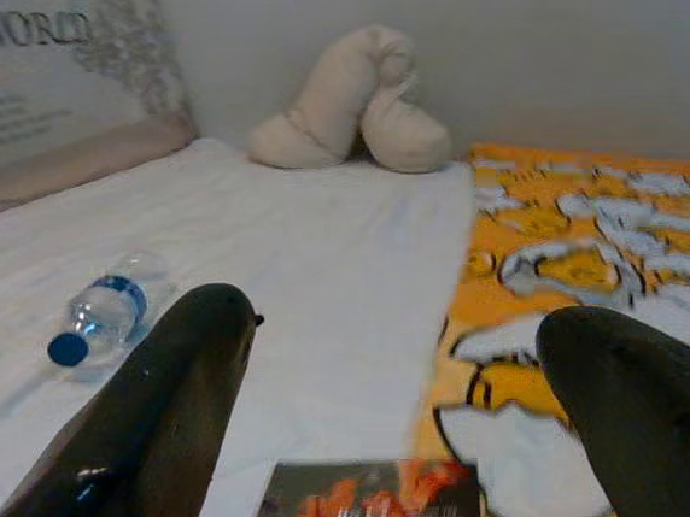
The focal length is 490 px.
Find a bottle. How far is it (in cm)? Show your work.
Pixel: (121, 303)
Opposite edges: (88, 287), (129, 336)
Size in the image = sqrt((129 - 88)^2 + (336 - 287)^2) = 64 px
Physical size: about 6.1 cm
Distance = focal length * physical size / size in the image = 490 * 6.1 / 64 = 46.7 cm
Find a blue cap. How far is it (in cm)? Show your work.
Pixel: (66, 350)
Opposite edges: (56, 361), (81, 336)
Size in the image = sqrt((81 - 56)^2 + (361 - 336)^2) = 35 px
Physical size: about 2.9 cm
Distance = focal length * physical size / size in the image = 490 * 2.9 / 35 = 40.6 cm
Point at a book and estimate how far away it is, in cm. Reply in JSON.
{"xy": [404, 516], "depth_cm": 29.5}
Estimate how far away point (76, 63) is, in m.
1.00
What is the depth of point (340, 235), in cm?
75.0
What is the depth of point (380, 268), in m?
0.65
